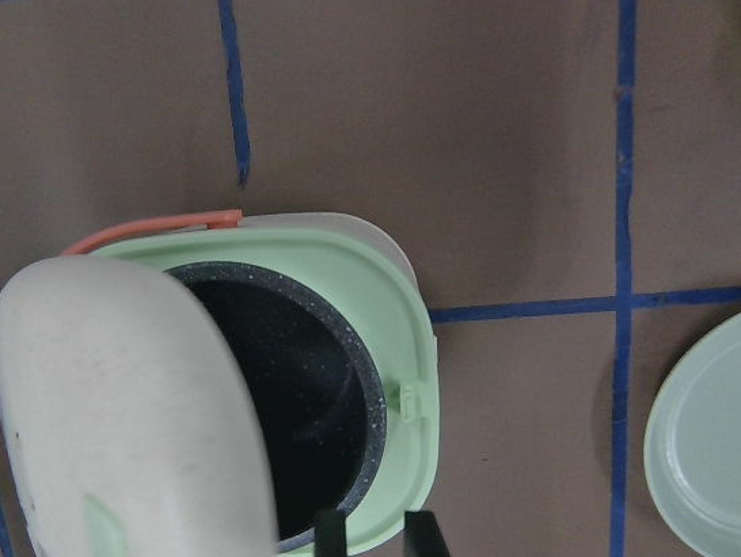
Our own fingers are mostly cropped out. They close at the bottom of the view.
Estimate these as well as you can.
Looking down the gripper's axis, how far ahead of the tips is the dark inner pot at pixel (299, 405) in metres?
0.212 meters
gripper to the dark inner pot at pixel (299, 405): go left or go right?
Left
